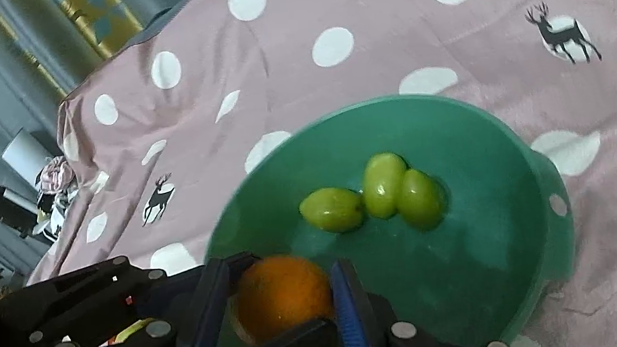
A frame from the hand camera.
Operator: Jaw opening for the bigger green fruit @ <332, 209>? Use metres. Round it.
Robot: 0.03 metres.
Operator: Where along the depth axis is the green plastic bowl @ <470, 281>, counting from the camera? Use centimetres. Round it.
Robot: 18 centimetres.
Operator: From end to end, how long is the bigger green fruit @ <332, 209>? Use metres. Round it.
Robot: 0.05 metres.
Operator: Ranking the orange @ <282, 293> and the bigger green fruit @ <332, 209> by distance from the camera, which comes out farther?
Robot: The bigger green fruit.
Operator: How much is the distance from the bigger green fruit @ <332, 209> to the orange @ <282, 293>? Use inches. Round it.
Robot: 5 inches.
